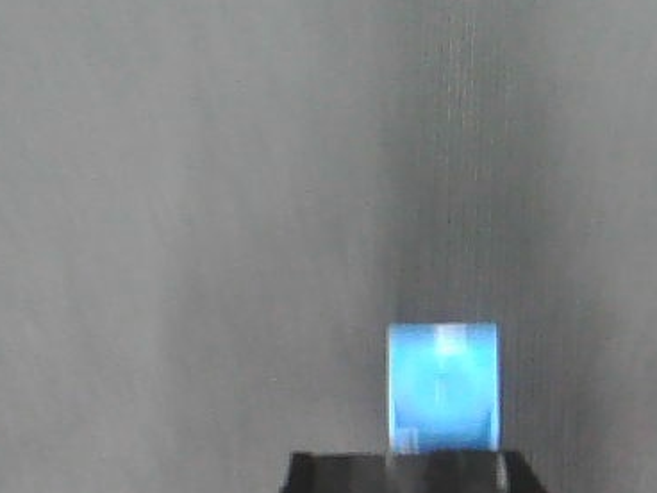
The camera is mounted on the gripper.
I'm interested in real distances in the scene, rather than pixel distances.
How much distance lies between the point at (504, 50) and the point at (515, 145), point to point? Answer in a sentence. The distance of the point at (504, 50) from the point at (515, 145) is about 3.2 cm.
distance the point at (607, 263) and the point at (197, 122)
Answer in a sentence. A straight line from the point at (607, 263) to the point at (197, 122) would be 14.4 cm long.
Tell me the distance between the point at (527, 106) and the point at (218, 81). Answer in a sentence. The vector from the point at (527, 106) to the point at (218, 81) has a length of 10.4 cm.
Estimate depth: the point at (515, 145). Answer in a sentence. Looking through the camera, the point at (515, 145) is about 29.1 cm away.
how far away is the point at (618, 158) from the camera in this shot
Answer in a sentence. In this image, the depth of the point at (618, 158) is roughly 28.6 cm.
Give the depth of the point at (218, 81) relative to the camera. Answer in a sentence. Along the camera's viewing axis, the point at (218, 81) is 30.6 cm out.
